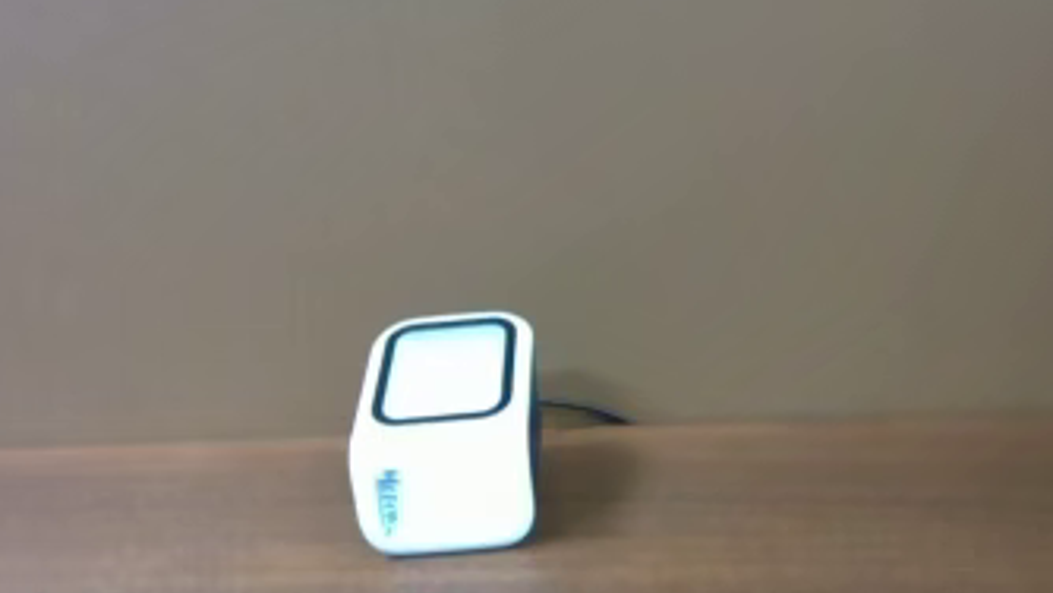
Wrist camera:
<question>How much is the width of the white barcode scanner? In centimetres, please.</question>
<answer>9.4 cm</answer>
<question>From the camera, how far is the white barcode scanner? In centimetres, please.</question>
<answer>50.8 cm</answer>
